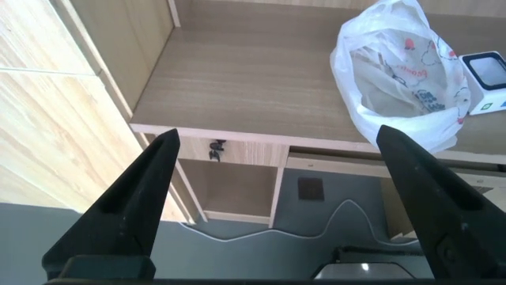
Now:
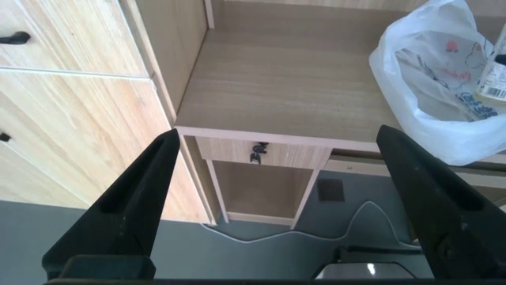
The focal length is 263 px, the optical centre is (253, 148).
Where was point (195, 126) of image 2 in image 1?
[152, 123]
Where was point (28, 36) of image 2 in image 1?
out of view
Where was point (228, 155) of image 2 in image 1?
[190, 153]
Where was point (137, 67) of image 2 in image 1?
[82, 64]
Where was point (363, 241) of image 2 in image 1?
[340, 240]
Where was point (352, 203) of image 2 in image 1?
[331, 202]
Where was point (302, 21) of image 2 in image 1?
[269, 20]
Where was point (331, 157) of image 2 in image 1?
[290, 154]
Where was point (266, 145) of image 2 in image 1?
[224, 142]
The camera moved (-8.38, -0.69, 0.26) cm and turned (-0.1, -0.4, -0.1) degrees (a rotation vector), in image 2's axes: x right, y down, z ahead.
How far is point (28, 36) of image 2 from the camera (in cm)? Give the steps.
In image 1: out of view, so can't triangulate
Depth by eye ≈ 37.2 cm
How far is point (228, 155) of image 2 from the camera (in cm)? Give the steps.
In image 1: (190, 153)
Lens distortion: small
Without the rotation = (190, 153) rotated by (0.1, 0.4, 0.1) degrees = (192, 152)
Disparity in x = 192 - 228 = -36 px
Pixels from centre = 192 - 253 = -61 px
Depth = (focal length × move right - pixels from centre × move ahead) / disparity = (263 × (-8.38) - (-61) × 0.26) / (-36) = (-2203.94 - (-15.86)) / (-36) = -2188.08 / (-36) = 60.8 cm
